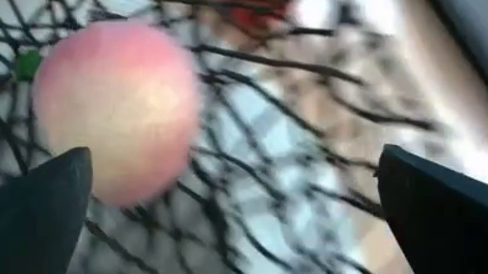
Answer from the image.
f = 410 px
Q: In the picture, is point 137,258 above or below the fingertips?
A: Below.
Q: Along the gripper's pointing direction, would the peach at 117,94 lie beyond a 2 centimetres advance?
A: Yes.
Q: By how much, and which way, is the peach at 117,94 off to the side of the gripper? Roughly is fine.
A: Left 4 centimetres.
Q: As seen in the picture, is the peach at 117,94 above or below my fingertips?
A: Above.
